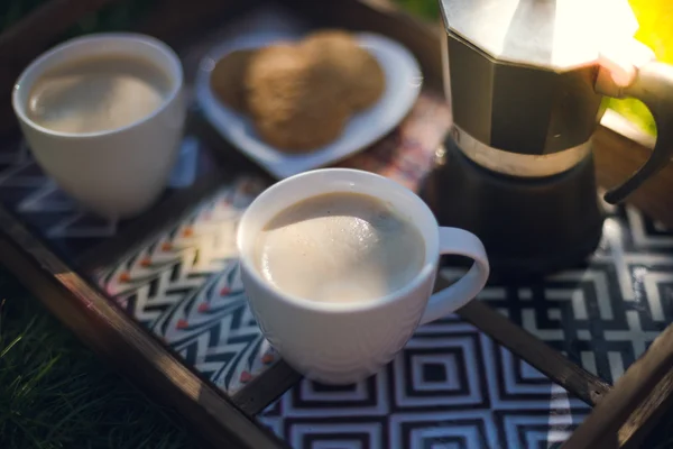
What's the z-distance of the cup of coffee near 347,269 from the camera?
50.9 cm
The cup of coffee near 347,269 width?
9.0 cm
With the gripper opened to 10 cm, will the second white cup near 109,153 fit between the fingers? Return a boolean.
true
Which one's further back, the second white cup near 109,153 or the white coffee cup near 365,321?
the second white cup
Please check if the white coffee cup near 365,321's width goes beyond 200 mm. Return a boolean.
false
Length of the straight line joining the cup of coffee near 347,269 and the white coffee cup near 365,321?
2.8 cm
